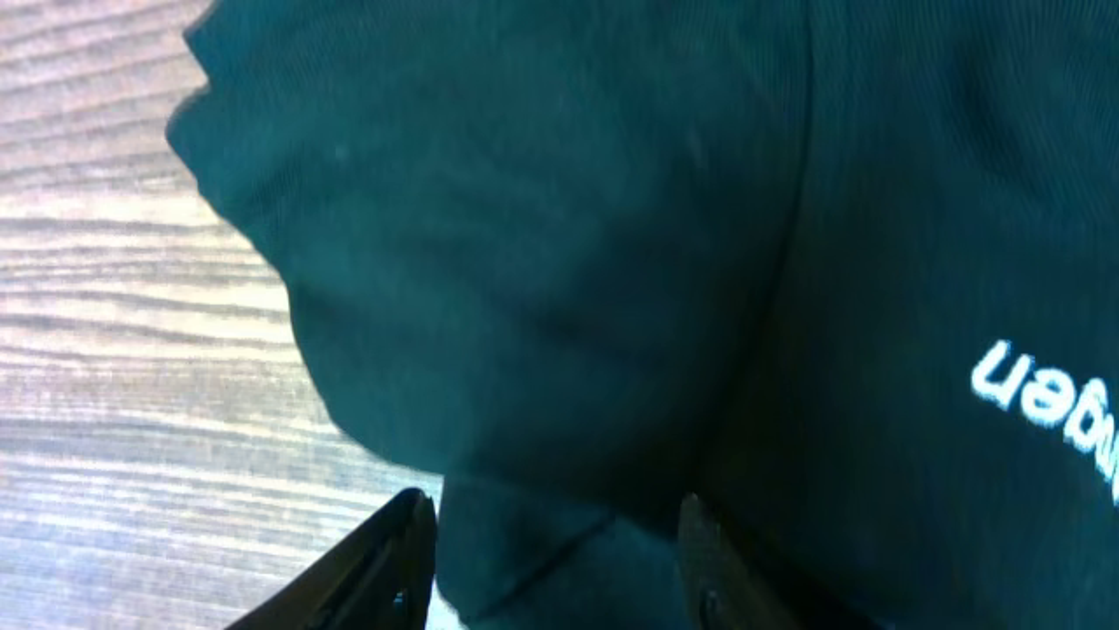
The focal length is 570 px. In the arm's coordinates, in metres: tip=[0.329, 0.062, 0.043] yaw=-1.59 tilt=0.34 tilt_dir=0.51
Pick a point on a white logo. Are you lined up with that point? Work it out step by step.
White logo: at (1055, 405)
Where the gripper would land: (590, 424)
Offset right in the image ≈ 0.104 m
Offset up in the image ≈ 0.011 m
Image right, in the arm's axes = (cos(yaw), sin(yaw)) = (cos(-1.59), sin(-1.59)) = (-0.019, -1.000)
Image up, in the arm's axes = (-sin(yaw), cos(yaw)) = (1.000, -0.019)
Move = offset right × image right + offset up × image up = 0.104 × (-0.019, -1.000) + 0.011 × (1.000, -0.019) = (0.009, -0.104) m
New position = tip + move = (0.329, 0.062) + (0.009, -0.104) = (0.338, -0.042) m
Length of the move = √(0.009² + (-0.104)²) = 0.104 m
Lined up (within 0.02 m)? 0.104 ≥ 0.02, so no
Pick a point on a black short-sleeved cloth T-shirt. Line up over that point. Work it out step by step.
Black short-sleeved cloth T-shirt: at (689, 244)
Where the gripper would land: (590, 424)
Offset right in the image ≈ 0.023 m
Offset up in the image ≈ 0.045 m
Image right, in the arm's axes = (cos(yaw), sin(yaw)) = (cos(-1.59), sin(-1.59)) = (-0.019, -1.000)
Image up, in the arm's axes = (-sin(yaw), cos(yaw)) = (1.000, -0.019)
Move = offset right × image right + offset up × image up = 0.023 × (-0.019, -1.000) + 0.045 × (1.000, -0.019) = (0.045, -0.024) m
New position = tip + move = (0.329, 0.062) + (0.045, -0.024) = (0.374, 0.038) m
Length of the move = √(0.045² + (-0.024)²) = 0.051 m
Lined up before the move (within 0.02 m)? 0.051 ≥ 0.02, so no
